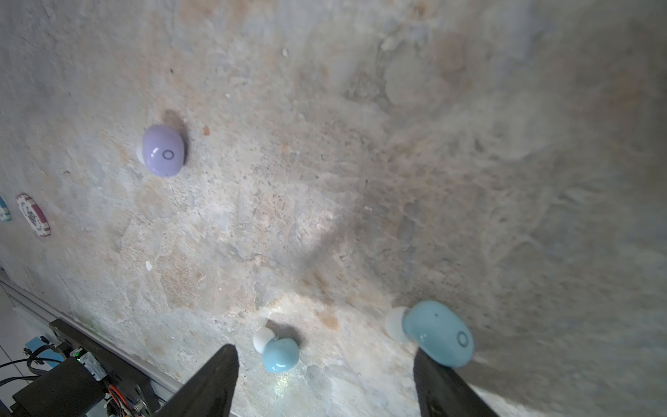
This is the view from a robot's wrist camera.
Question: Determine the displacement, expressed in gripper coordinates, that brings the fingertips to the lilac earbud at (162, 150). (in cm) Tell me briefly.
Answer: Go 6.5 centimetres left, 7.0 centimetres up and 3.9 centimetres forward.

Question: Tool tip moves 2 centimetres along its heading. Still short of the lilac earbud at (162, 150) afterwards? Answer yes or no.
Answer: Yes.

